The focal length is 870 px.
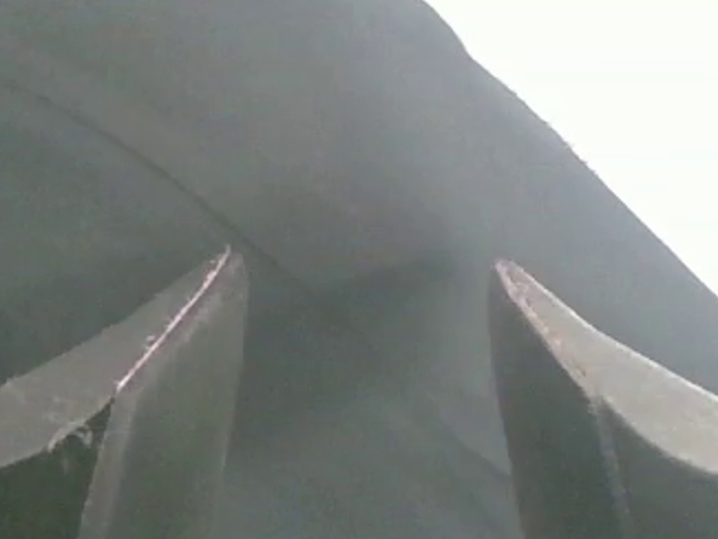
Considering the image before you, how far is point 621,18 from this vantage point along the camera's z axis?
19.2 cm

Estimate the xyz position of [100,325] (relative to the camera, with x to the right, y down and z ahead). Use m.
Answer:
(-0.051, 0.011, 0.174)

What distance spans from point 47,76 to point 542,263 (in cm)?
11.0

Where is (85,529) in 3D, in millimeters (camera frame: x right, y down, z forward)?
(-23, 22, 75)

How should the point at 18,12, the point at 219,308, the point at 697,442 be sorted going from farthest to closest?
the point at 18,12 > the point at 219,308 > the point at 697,442

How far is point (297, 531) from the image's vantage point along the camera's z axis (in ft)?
0.62

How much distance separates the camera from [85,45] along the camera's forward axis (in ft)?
0.53

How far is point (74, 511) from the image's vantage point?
7.2 cm

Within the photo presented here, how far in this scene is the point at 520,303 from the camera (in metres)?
0.12

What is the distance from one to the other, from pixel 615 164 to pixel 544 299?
87 millimetres

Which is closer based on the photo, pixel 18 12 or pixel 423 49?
pixel 18 12

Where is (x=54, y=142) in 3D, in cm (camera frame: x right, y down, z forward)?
(-5.9, -2.5, 16.7)

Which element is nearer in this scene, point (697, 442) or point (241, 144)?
point (697, 442)

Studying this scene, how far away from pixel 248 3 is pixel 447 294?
0.238 ft

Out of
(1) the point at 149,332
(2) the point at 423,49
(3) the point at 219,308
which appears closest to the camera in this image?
(1) the point at 149,332

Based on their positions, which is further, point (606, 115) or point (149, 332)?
point (606, 115)

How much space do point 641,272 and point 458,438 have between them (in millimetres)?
57

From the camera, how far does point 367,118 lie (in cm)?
17.4

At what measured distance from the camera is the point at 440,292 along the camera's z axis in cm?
18.4

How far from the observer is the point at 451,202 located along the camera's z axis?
182 mm

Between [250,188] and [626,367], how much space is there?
94 mm

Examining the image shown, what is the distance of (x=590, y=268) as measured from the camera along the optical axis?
0.647 feet

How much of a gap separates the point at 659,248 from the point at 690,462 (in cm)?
14.6
